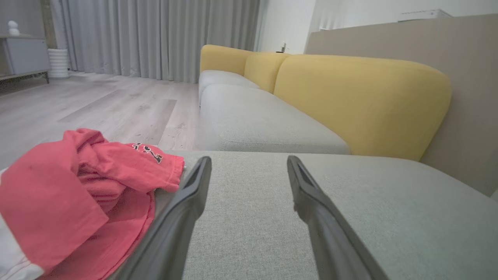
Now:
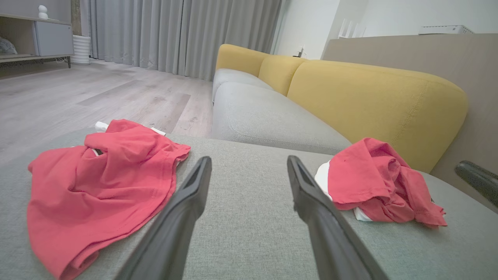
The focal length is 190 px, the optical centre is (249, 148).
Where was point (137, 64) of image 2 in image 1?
[119, 73]
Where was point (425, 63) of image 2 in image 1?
[406, 50]
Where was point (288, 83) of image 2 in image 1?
[274, 80]
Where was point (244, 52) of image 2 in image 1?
[227, 51]
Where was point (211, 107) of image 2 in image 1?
[198, 111]
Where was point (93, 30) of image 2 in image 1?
[69, 41]
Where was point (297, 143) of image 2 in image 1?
[285, 144]
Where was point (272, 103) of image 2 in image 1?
[258, 103]
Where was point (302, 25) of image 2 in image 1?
[282, 19]
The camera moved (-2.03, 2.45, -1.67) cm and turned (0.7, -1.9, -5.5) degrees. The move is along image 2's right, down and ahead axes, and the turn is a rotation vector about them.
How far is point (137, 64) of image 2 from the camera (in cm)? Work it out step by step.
Same point in image 1: (119, 73)
Lens distortion: small
Corrected for the turn = (119, 73) rotated by (-0.7, 1.9, 5.5) degrees = (136, 66)
Disparity in y = 66 − 64 = 2 px, too small to triangulate
Depth ≈ 321.0 cm
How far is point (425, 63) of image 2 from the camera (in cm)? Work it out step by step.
Same point in image 1: (406, 50)
Lens distortion: too large to triangulate
Depth ≈ 88.6 cm
